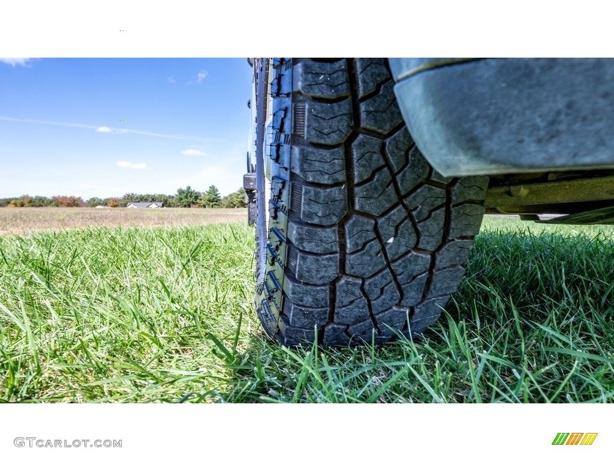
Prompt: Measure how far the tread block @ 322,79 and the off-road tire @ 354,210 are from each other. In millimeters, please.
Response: Approx. 153 millimeters.

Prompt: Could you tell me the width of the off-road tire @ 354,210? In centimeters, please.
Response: Approx. 26.9 centimeters.

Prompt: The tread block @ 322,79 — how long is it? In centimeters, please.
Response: Approx. 5.7 centimeters.

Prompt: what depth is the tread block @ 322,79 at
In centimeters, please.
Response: Approx. 42.6 centimeters.

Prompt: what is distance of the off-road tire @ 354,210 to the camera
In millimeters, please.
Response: Approx. 488 millimeters.

